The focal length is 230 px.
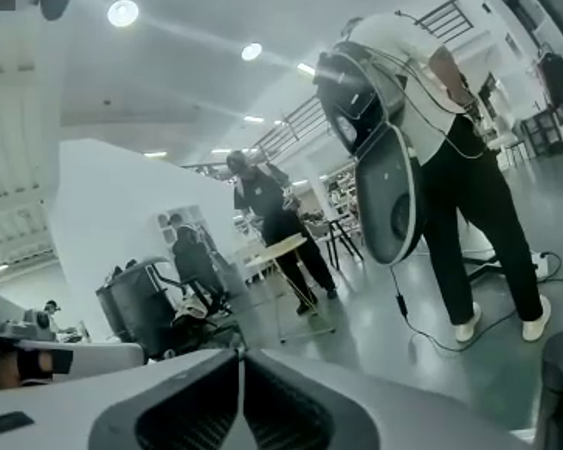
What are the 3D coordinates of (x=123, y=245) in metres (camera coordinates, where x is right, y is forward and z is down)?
(-2.231, 2.860, 0.286)

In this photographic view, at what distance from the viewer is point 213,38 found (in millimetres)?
4380

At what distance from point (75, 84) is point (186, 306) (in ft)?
18.522

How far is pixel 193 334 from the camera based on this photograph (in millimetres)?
2051

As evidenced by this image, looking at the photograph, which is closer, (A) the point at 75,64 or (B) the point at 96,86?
(A) the point at 75,64

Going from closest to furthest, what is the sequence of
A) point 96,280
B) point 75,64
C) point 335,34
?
point 96,280 < point 75,64 < point 335,34

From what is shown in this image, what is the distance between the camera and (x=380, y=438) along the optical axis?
0.064 metres

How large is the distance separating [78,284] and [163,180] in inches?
100.78

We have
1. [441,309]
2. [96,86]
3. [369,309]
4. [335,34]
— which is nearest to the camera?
[441,309]

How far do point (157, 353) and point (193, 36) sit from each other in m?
5.870

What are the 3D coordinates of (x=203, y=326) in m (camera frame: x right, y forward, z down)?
(-0.756, 2.133, 1.020)

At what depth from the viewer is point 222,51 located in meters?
4.882

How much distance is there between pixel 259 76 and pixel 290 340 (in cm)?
678.4

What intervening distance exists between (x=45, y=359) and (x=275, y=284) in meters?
3.769

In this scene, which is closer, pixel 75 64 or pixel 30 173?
pixel 30 173

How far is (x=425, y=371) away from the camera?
874 mm

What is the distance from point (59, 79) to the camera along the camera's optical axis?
1.049 meters

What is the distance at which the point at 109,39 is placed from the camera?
3.188 m

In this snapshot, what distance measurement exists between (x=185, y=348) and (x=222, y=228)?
298.1 cm

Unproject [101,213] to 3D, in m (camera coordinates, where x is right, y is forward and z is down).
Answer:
(-2.544, 2.760, -0.193)

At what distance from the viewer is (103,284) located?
231.8cm

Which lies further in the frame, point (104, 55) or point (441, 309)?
point (104, 55)

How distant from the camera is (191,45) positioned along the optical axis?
170.45 inches
